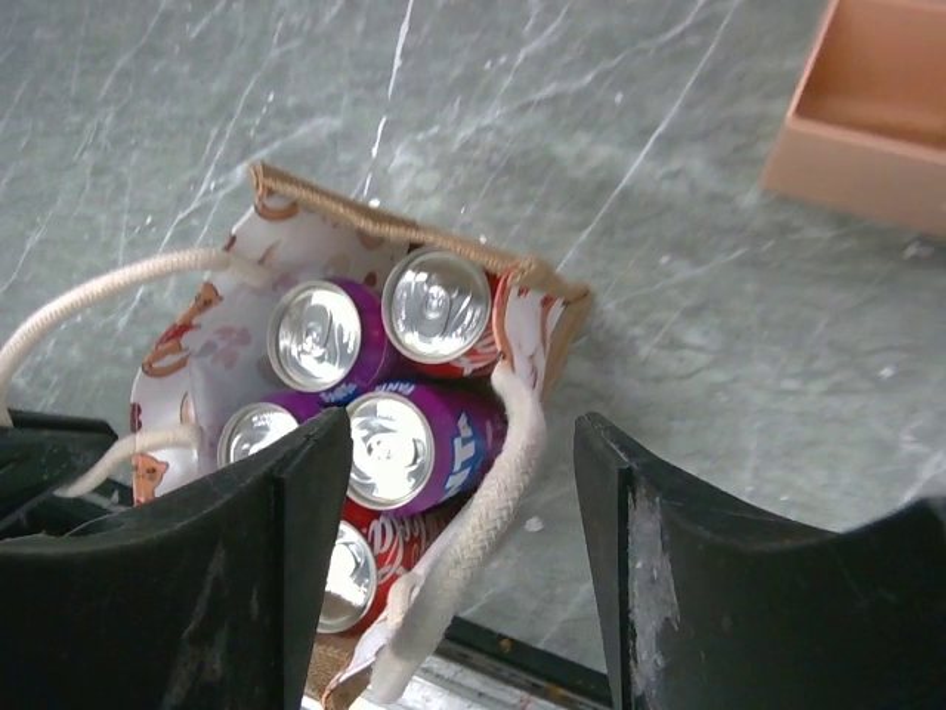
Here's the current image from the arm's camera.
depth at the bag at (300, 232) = 0.281 m
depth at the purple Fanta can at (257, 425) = 0.293 m
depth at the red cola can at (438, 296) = 0.266 m
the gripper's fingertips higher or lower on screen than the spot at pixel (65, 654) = higher
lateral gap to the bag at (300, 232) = 0.086 m to the left
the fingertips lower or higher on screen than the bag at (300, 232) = lower
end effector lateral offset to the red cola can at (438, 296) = 0.018 m to the left
